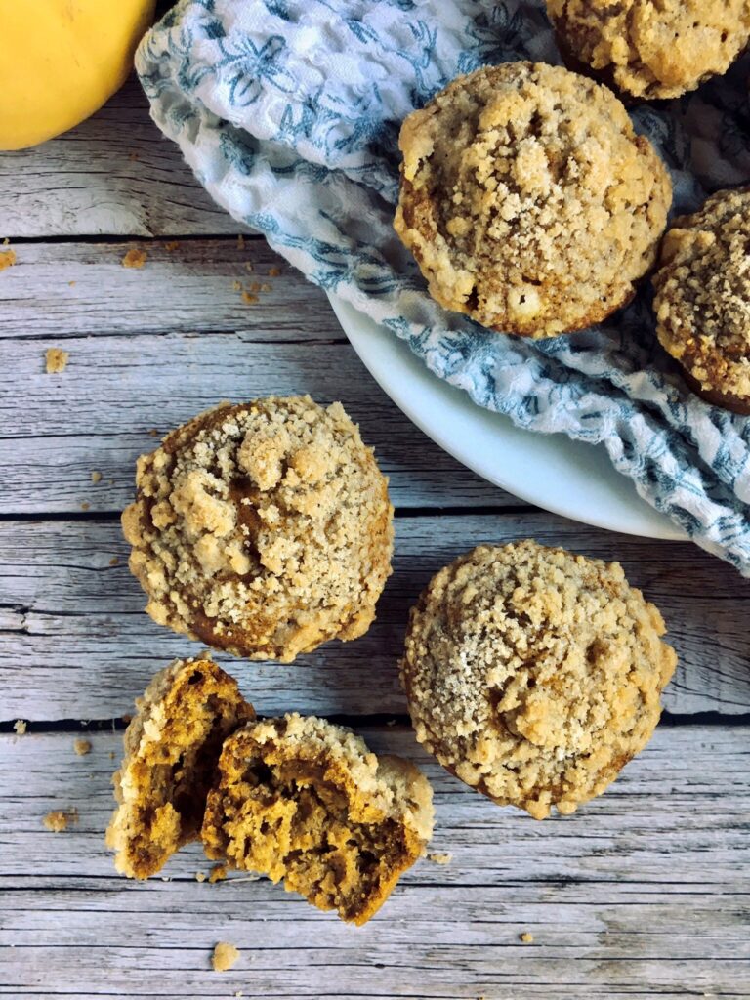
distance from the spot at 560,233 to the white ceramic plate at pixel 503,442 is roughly 67 mm
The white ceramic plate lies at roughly 406 mm from the camera.
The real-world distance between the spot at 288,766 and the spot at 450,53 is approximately 194 mm.
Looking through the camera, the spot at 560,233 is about 360 mm away.
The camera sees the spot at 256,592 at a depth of 384 mm.
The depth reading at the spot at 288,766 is 408 mm.
